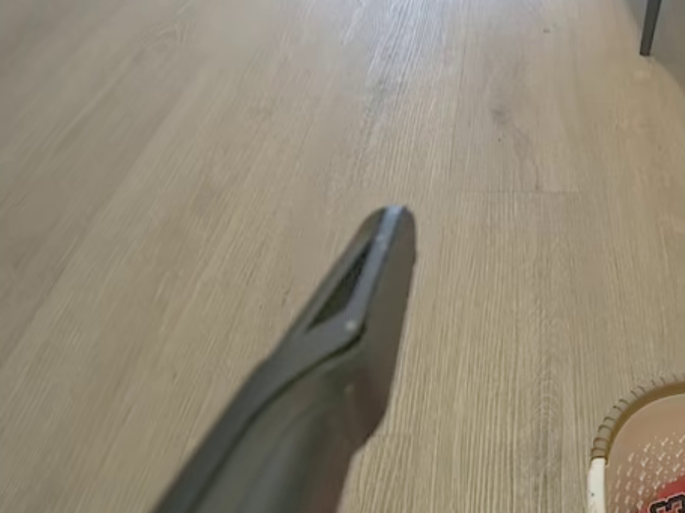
Input: What's the depth to pixel 226,364? No need to be exact. Reply in plain English.
Output: About 29 inches from the camera.
Input: Give me the depth of pixel 450,148. No need to be exact. Reply in plain English.
Output: 36 inches or so.
Input: How far away from the viewer does pixel 337,72 sit? No need to be exact. Reply in plain English.
Output: It's 43 inches away.
